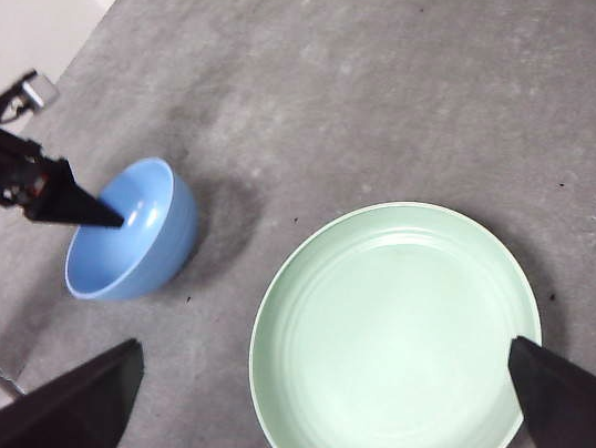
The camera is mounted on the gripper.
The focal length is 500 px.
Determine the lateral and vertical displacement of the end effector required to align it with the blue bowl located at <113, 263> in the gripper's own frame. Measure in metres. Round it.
left by 0.20 m, down by 0.13 m
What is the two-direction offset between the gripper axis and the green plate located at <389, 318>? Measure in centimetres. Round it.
right by 4 cm, down by 11 cm
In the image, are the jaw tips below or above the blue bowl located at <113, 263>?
below
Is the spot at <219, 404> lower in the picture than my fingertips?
yes
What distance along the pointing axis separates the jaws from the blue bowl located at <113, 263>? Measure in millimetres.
336 mm
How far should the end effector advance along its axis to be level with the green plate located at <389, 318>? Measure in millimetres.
203 mm
